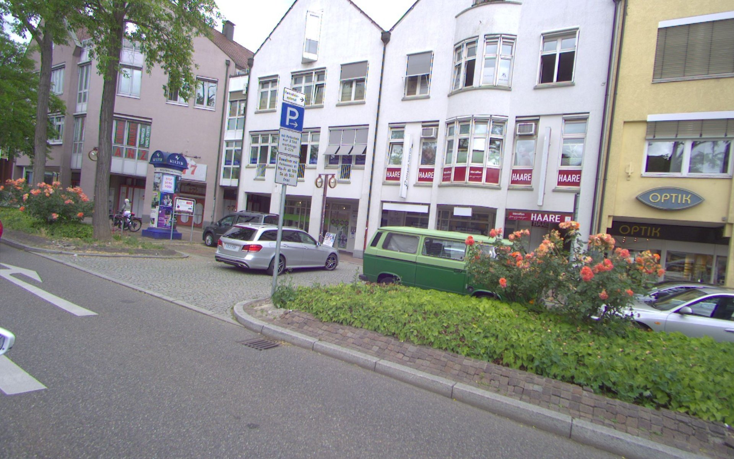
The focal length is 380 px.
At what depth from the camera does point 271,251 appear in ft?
37.5

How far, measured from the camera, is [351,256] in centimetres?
2082

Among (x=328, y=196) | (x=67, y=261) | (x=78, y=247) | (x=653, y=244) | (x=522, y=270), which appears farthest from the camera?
(x=328, y=196)

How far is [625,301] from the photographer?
4605 millimetres

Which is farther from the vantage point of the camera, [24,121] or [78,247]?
[24,121]

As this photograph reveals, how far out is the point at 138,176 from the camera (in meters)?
27.1

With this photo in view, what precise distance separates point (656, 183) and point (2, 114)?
26.6 m

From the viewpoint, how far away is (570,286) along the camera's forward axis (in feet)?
16.4

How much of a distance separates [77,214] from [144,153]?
52.5ft

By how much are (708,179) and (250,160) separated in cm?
2316

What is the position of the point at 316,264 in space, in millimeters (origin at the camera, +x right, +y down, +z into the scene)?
(-1861, 868, 13521)

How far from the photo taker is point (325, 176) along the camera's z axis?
18.9 meters

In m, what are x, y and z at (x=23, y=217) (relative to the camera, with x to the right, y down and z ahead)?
(-13.67, -0.85, 14.94)

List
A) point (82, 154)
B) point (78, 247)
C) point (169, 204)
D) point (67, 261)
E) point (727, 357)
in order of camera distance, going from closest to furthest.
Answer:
point (727, 357)
point (67, 261)
point (78, 247)
point (169, 204)
point (82, 154)

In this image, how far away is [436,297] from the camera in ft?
21.2

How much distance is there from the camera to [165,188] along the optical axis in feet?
60.5

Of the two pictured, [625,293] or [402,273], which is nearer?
[625,293]

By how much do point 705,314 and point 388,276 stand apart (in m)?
6.91

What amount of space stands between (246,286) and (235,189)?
23.0 m

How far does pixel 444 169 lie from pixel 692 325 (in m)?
12.3

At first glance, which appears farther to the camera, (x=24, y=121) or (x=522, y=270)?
(x=24, y=121)

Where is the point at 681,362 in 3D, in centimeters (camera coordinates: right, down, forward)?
(333, 125, 401)

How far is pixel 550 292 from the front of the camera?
5542mm
